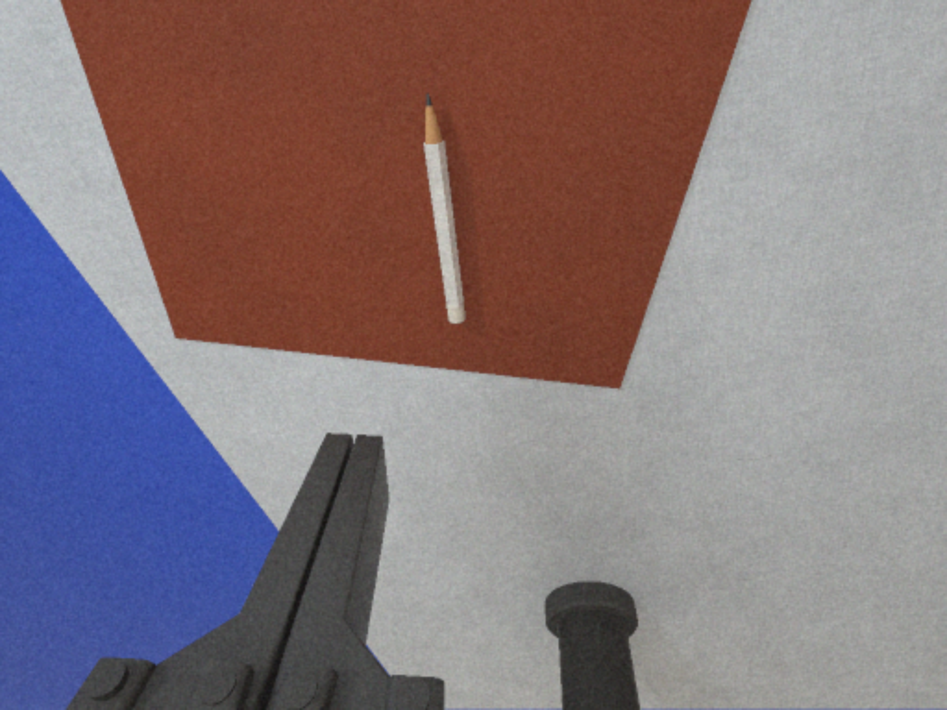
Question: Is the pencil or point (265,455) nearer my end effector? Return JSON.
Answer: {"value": "pencil"}

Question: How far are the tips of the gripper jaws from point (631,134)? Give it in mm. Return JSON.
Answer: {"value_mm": 208}

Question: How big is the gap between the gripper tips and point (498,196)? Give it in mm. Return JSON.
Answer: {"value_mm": 186}

